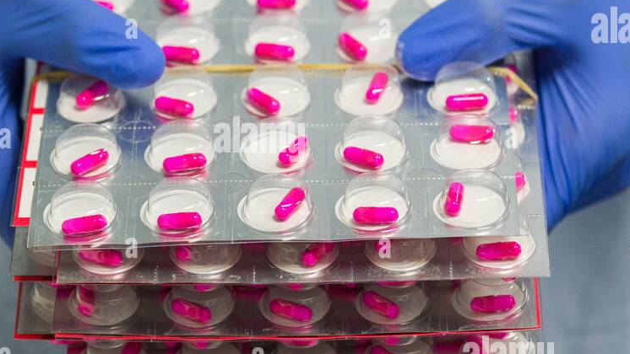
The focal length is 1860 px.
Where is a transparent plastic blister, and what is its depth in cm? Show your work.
Pixel: (290, 308)
Edges: (53, 312), (536, 308)
Size in pixels = √((536 - 53)² + (312 - 308)²) = 483 px
Actual size ≈ 16.5 cm
Distance from the camera = focal length × actual size / size in pixels = 1860 × 16.5 / 483 = 63.5 cm
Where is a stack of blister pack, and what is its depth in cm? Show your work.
Pixel: (279, 187)
Edges: (20, 183), (543, 195)
Size in pixels = √((543 - 20)² + (195 - 183)²) = 523 px
Actual size ≈ 18.1 cm
Distance from the camera = focal length × actual size / size in pixels = 1860 × 18.1 / 523 = 64.4 cm
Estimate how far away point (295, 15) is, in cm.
69.4
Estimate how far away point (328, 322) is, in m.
0.640
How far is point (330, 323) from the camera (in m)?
0.640
